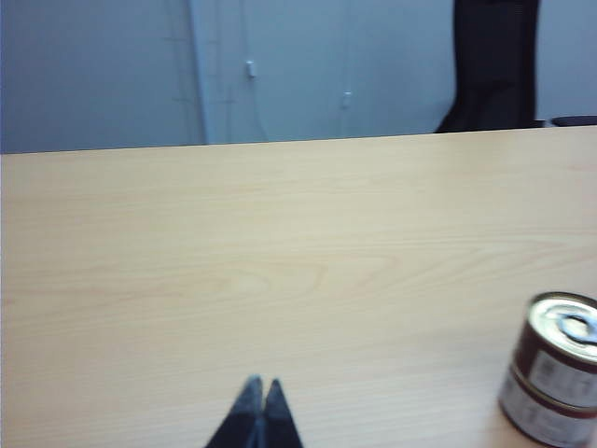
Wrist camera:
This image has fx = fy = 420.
[request] do i go right to grab the top can @ 558,347?
[reply] Yes
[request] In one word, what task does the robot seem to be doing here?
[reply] Stacking
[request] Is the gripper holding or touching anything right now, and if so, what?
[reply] Nothing
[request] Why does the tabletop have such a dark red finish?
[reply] The tabletop isn't dark red; it has a pale, light-wood finish.
